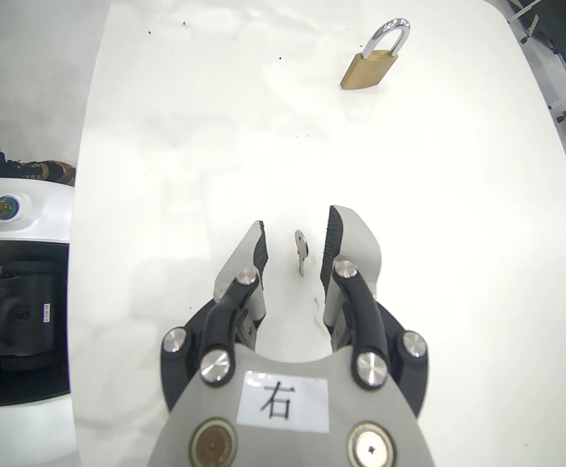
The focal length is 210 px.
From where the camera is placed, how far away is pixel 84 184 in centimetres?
13.7

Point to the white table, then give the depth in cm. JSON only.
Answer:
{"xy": [177, 132], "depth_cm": 15.9}

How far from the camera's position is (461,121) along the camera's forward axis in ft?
0.748

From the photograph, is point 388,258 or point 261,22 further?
point 261,22

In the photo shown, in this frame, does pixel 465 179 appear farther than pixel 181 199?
Yes

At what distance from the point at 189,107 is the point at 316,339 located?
0.199 m

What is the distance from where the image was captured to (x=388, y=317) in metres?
0.076

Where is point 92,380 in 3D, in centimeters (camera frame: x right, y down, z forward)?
(-11.8, 9.8, 11.2)

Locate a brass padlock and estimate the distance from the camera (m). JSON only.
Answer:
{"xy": [370, 67], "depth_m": 0.189}

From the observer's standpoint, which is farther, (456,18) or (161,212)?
(456,18)

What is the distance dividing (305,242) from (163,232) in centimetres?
9.8

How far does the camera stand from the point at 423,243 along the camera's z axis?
0.177 m

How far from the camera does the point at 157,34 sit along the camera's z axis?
0.175 m

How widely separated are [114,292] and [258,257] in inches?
4.09

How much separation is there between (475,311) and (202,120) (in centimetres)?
27.8

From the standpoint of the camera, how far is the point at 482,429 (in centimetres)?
15.0

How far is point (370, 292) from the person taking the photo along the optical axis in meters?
0.077

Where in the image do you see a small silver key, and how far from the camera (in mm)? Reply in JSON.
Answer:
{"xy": [300, 251], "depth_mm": 153}

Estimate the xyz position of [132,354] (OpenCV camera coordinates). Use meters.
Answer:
(-0.095, 0.083, 0.120)

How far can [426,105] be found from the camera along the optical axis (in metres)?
0.220
